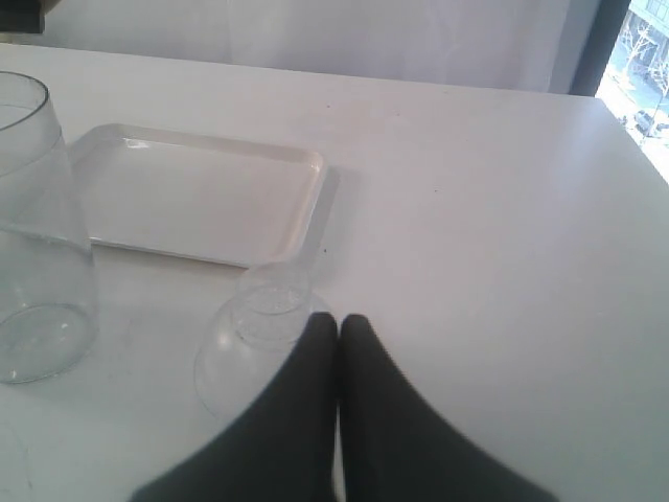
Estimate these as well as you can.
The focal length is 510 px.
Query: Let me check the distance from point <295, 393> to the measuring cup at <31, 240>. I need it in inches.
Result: Estimated: 9.1 inches.
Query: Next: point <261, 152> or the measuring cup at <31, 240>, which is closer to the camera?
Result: It looks like the measuring cup at <31, 240> is nearer.
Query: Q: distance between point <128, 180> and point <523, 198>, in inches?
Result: I'd say 14.4 inches.
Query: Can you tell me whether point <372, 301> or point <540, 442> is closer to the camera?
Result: It looks like point <540, 442> is nearer.
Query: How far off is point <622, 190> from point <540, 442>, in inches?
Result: It's about 12.5 inches.
